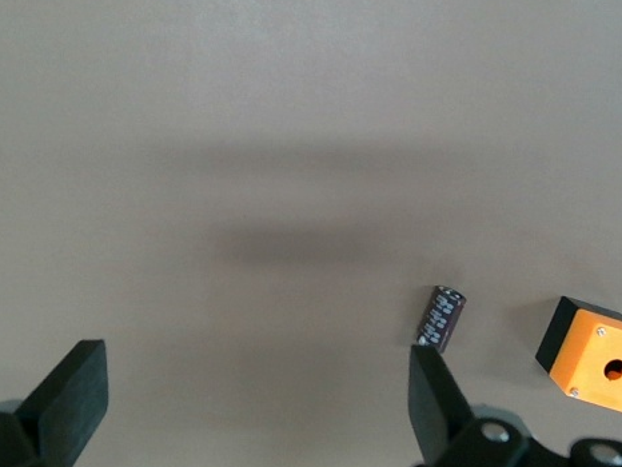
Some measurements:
Compared with the jaws, the orange box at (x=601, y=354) is off to the right.
The picture puts the orange box at a depth of 47.9 centimetres.
